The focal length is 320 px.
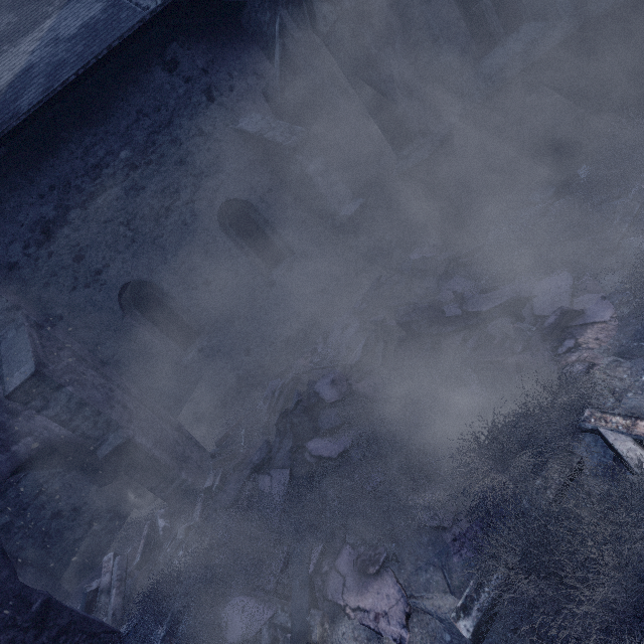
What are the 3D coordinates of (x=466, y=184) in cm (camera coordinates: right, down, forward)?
(264, -251, 589)

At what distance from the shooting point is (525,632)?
7.21 ft

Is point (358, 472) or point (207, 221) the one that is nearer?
point (358, 472)

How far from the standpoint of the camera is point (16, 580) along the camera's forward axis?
4340mm

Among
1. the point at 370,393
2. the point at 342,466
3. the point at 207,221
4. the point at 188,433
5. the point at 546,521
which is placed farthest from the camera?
the point at 188,433

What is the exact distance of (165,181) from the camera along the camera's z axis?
699 centimetres

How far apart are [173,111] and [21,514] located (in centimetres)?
929

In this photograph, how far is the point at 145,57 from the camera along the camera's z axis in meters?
6.50

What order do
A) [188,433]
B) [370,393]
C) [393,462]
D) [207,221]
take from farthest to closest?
[188,433] → [207,221] → [370,393] → [393,462]

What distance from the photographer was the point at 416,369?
461 centimetres

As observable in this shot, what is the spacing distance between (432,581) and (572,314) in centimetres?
321

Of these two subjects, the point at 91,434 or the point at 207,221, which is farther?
the point at 207,221

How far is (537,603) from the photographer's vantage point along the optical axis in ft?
6.90

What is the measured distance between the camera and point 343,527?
3891mm

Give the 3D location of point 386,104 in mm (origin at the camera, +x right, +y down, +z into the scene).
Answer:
(1050, -3523, 5207)

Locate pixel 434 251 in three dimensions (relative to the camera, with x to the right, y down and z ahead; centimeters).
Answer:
(236, -149, 678)

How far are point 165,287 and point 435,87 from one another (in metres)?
6.76

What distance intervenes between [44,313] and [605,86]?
35.7ft

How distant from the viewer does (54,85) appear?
6.03 metres

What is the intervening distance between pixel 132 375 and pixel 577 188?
9622 millimetres

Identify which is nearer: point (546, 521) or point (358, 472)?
point (546, 521)

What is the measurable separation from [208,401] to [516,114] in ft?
28.6

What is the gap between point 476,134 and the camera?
584cm
